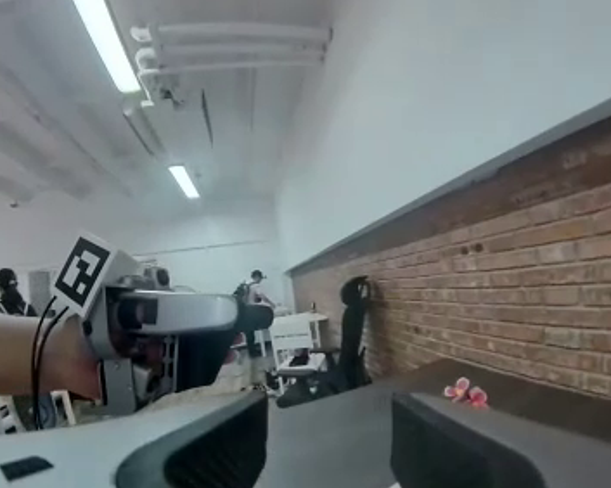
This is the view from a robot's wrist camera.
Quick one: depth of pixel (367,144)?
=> 1276 mm
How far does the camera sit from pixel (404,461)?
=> 71 mm
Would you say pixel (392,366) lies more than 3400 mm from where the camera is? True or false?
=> False
